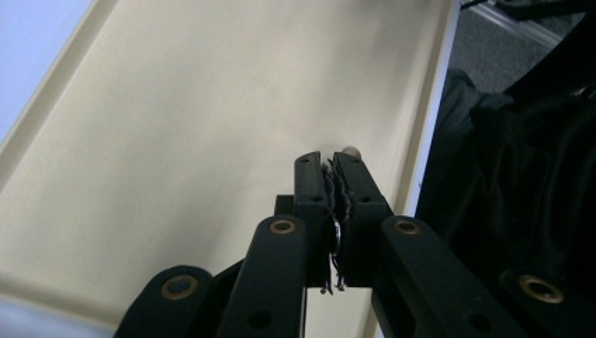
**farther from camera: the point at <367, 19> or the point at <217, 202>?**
point at <367, 19>

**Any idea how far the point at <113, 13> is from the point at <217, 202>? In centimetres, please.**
16.3

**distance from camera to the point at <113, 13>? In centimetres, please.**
22.8

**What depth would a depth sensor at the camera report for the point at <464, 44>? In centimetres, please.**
111.2

